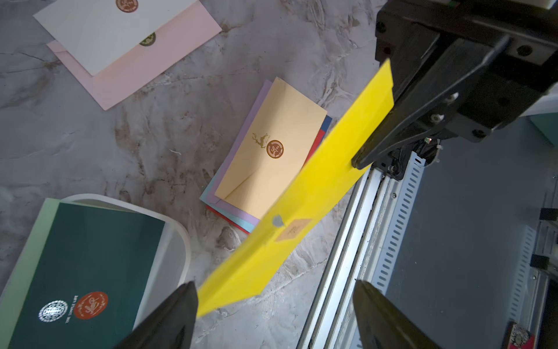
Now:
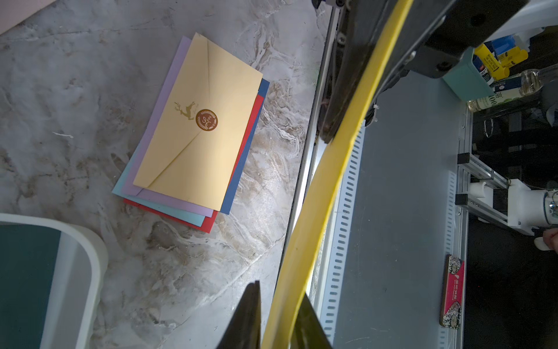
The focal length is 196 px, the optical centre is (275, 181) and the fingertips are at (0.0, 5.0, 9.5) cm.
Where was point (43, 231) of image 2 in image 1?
[156, 220]
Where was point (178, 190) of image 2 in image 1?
[245, 204]
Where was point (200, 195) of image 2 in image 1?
[260, 210]
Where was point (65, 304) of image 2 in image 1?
[159, 275]
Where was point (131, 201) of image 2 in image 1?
[211, 207]
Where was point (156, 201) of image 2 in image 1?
[228, 210]
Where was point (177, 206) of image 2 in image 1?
[242, 217]
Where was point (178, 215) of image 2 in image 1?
[242, 225]
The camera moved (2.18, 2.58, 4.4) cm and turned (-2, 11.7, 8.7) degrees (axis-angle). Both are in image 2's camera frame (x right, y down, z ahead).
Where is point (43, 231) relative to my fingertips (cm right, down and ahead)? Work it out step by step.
In image 1: (156, 220)
Lens distortion: small
With the camera's turn undone = (156, 220) rotated by (2, -11.7, -8.7) degrees = (103, 242)
Parallax in x = 103 - 43 = 60 px
Pixels from centre = 103 - 275 = -172 px
Depth = (focal length * move right - pixels from centre * move ahead) / parallax = (196 * 2.18 - (-172) * 4.4) / 60 = (427.28 - (-756.8)) / 60 = 1184.08 / 60 = 19.7 cm
Right of the camera ~ -23.4 cm
Down from the camera ~ 4.6 cm
From the fingertips = (right, down, depth) - fingertips = (-23.4, 4.6, 19.7) - (0.0, 5.0, 9.5) = (-23.4, -0.4, 10.2) cm
Would closing now pinch that exact spot? no
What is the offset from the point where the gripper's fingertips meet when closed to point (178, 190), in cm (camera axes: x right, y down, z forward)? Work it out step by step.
In image 1: (245, 204)
Lens distortion: small
With the camera's turn undone = (245, 204) rotated by (2, -11.7, -8.7) degrees = (206, 206)
Parallax in x = 206 - 178 = 28 px
Pixels from centre = 206 - 275 = -69 px
Depth = (focal length * move right - pixels from centre * move ahead) / parallax = (196 * 2.18 - (-69) * 4.4) / 28 = (427.28 - (-303.6)) / 28 = 730.88 / 28 = 26.1 cm
Right of the camera = (x - centre x) * depth / focal length = (178 - 275) * 26.1 / 196 = -12.9 cm
Down from the camera = (y - centre y) * depth / focal length = (190 - 181) * 26.1 / 196 = 1.2 cm
From the fingertips = (right, down, depth) - fingertips = (-12.9, 1.2, 26.1) - (0.0, 5.0, 9.5) = (-12.9, -3.8, 16.6) cm
Would closing now pinch that exact spot? no
